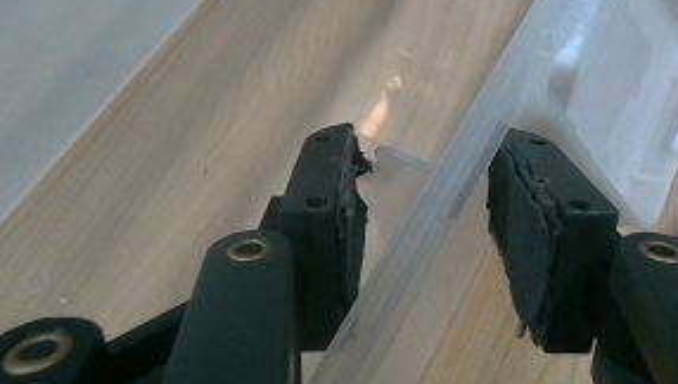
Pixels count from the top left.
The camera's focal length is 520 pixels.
**From where this photo was taken, how far away is the surface at (444, 378)?
A: 635 mm
B: 161 mm
C: 81 mm
D: 319 mm**
B: 161 mm

**Depth of the surface at (254, 167) from the viewer?
A: 77 mm
B: 215 mm
C: 129 mm
D: 46 mm**
B: 215 mm

**From this vantage point, how far off is the surface at (183, 112)?
A: 1018 mm
B: 491 mm
C: 2110 mm
D: 237 mm**
D: 237 mm

**Please give distance of the surface at (444, 378) from the surface at (636, 340).
A: 107 mm
B: 49 mm
C: 23 mm**
A: 107 mm

**Guess how far the surface at (636, 340) is from the lens.
A: 62 mm
B: 132 mm**
A: 62 mm

**depth of the surface at (546, 375)
A: 519 mm
B: 154 mm
C: 231 mm
D: 346 mm**
B: 154 mm

**The surface at (169, 5) farther than the surface at (193, 212) by?
A: 61 mm
B: 28 mm
C: 281 mm
D: 131 mm**
A: 61 mm

